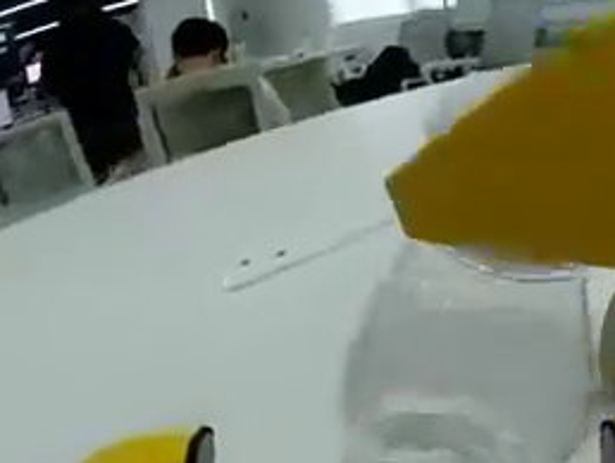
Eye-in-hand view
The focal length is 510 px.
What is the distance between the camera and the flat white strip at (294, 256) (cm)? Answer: Relative to the camera, the flat white strip at (294, 256) sits at a depth of 45.8 centimetres.
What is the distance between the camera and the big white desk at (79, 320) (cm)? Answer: Relative to the camera, the big white desk at (79, 320) sits at a depth of 43.6 centimetres.
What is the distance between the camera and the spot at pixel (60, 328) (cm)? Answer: Relative to the camera, the spot at pixel (60, 328) sits at a depth of 42.9 centimetres.
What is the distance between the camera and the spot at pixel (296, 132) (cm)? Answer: Relative to the camera, the spot at pixel (296, 132) sits at a depth of 96.4 centimetres.
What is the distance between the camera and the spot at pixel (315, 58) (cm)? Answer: Relative to the camera, the spot at pixel (315, 58) sits at a depth of 306.2 centimetres.
